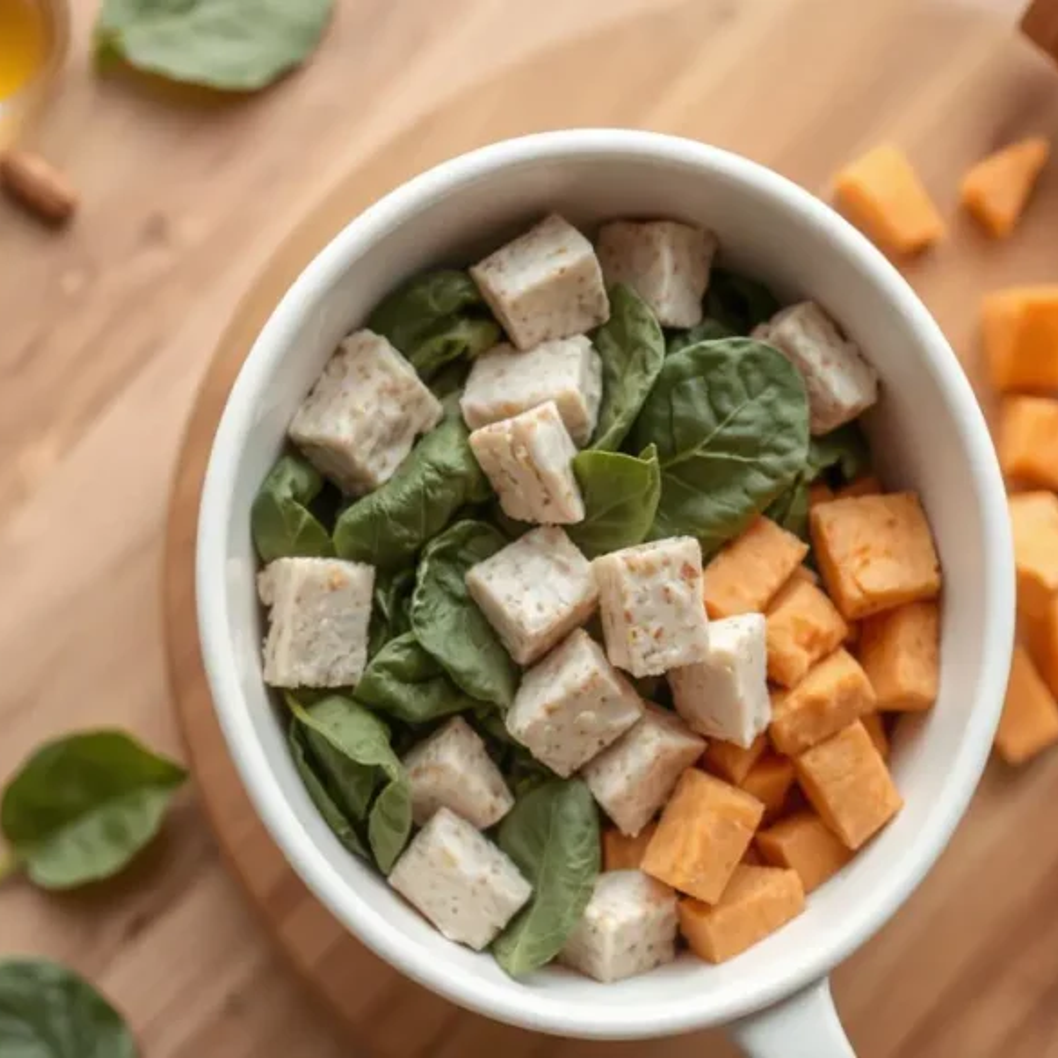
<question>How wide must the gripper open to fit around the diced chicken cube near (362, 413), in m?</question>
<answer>Approximately 0.021 m.</answer>
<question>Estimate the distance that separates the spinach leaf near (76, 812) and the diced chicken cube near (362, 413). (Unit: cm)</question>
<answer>About 11.2 cm.</answer>
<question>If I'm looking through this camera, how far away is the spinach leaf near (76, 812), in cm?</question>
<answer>Somewhere near 50.3 cm.</answer>
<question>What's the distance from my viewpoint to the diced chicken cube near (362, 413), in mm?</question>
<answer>The depth is 448 mm.</answer>
